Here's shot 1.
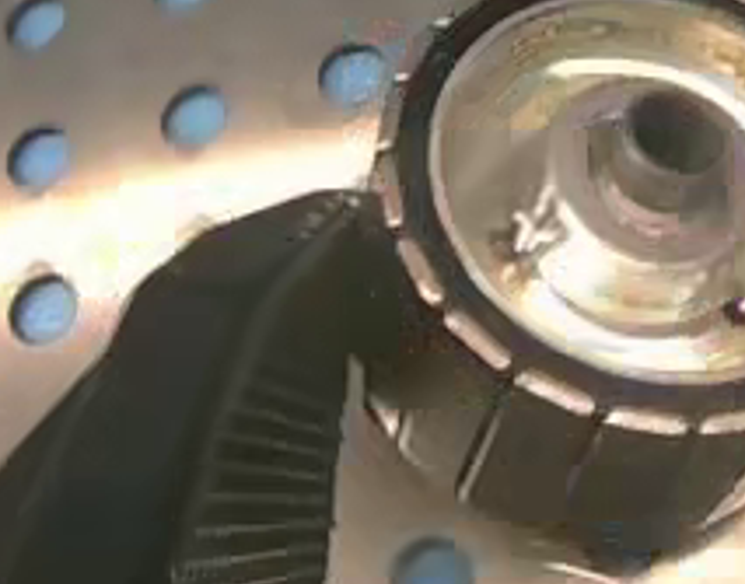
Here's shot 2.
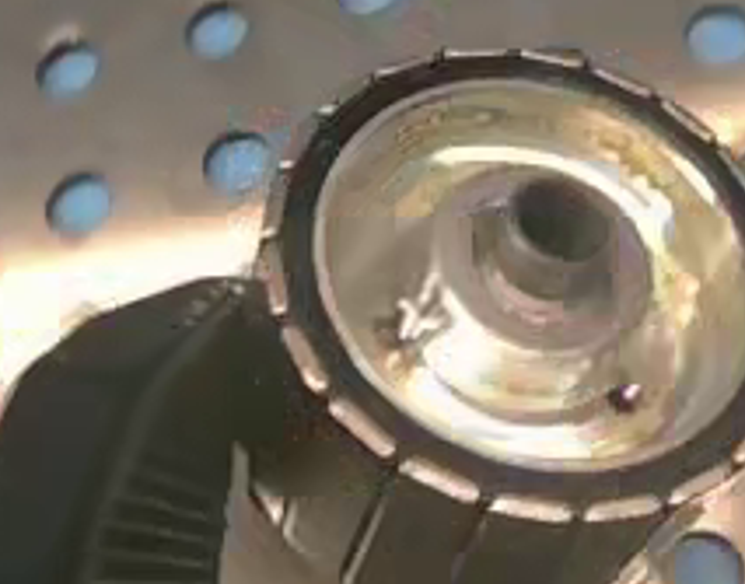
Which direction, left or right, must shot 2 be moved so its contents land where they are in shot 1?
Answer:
right
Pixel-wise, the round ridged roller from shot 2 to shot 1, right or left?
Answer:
right
